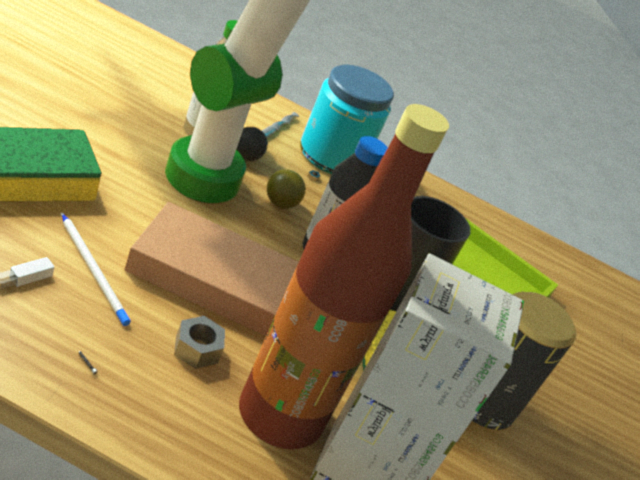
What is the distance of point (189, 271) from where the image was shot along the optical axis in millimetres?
781

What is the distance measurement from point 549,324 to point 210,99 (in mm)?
381

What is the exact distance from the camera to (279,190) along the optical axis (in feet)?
3.03

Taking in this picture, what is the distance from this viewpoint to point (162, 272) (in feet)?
2.57

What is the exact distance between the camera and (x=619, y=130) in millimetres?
3872

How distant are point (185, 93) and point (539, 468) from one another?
1.963 feet

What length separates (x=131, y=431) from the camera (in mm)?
666

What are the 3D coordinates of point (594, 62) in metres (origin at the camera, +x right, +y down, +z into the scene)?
(1.398, -0.904, 4.436)

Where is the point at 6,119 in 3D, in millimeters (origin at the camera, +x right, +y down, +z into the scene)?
(-326, -125, 905)

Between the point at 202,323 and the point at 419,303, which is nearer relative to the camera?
the point at 419,303

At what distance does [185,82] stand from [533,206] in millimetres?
2199

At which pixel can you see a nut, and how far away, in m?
[197, 350], 0.724 m

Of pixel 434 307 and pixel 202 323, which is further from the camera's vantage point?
pixel 202 323

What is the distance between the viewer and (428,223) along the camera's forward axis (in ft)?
2.88

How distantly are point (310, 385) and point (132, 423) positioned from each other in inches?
5.59

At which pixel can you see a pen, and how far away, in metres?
(96, 271), 0.772 metres

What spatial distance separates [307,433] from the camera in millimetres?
697

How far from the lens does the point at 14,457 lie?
1651mm

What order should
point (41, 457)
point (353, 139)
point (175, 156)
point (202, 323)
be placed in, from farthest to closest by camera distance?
point (41, 457) → point (353, 139) → point (175, 156) → point (202, 323)
